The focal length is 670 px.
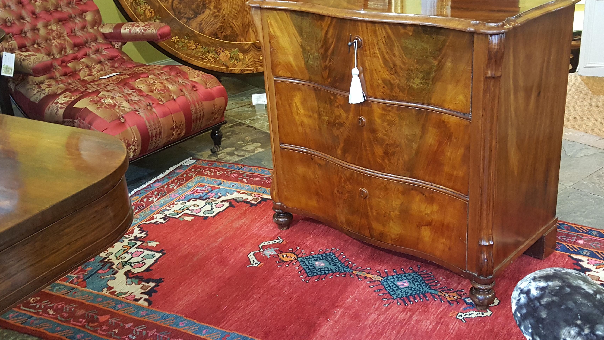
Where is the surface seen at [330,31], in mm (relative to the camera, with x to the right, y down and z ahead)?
(107, -513, 2454)

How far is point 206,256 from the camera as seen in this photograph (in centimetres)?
292

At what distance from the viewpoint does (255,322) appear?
2455 mm

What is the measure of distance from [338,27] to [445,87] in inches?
18.7

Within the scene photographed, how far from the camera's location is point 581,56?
4950mm

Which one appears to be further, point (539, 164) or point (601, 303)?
point (539, 164)

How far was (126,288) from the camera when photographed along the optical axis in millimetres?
2732

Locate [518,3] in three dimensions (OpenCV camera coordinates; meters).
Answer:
(0.73, -0.56, 2.22)

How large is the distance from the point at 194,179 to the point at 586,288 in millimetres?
2782

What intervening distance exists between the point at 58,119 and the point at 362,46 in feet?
6.13

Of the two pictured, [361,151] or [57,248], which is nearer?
[57,248]

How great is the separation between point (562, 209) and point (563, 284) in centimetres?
211

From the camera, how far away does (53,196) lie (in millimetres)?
1237

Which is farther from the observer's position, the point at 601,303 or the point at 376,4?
the point at 376,4

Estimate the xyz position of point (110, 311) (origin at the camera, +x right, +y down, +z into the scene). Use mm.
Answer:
(-737, 545, 2589)

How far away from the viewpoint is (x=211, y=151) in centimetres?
408

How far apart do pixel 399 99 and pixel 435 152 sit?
8.9 inches

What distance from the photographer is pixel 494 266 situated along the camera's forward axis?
237cm

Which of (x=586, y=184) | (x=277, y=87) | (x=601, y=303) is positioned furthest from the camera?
(x=586, y=184)

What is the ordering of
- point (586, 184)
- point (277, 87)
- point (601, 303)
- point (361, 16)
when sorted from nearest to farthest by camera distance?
point (601, 303), point (361, 16), point (277, 87), point (586, 184)

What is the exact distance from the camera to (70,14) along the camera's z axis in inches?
161

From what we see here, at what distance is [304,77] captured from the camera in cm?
264

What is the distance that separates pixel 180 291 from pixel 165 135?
44.4 inches
